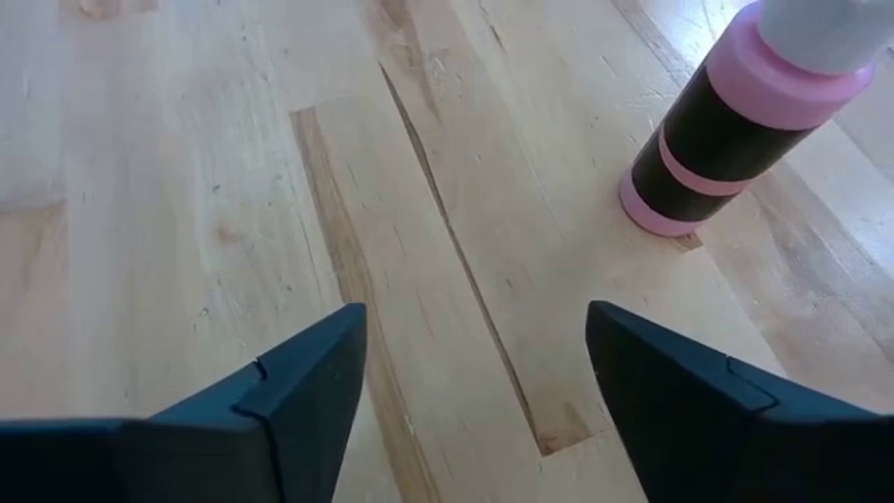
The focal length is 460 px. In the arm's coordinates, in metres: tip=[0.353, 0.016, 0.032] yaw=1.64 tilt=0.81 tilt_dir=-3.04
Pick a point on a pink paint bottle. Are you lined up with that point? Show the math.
Pink paint bottle: pixel (784, 70)
Where the gripper would land if lowered vertically: (480, 362)
Offset right in the image ≈ 0.068 m
Offset up in the image ≈ 0.050 m
Image right, in the arm's axes = (cos(yaw), sin(yaw)) = (cos(1.64), sin(1.64)) = (-0.069, 0.998)
Image up, in the arm's axes = (-sin(yaw), cos(yaw)) = (-0.998, -0.069)
Move = offset right × image right + offset up × image up = 0.068 × (-0.069, 0.998) + 0.050 × (-0.998, -0.069) = (-0.055, 0.064) m
New position = tip + move = (0.353, 0.016) + (-0.055, 0.064) = (0.298, 0.080) m
Distance to move = √((-0.055)² + 0.064²) = 0.084 m
Lined up (within 0.02 m)? 0.084 ≥ 0.02, so no
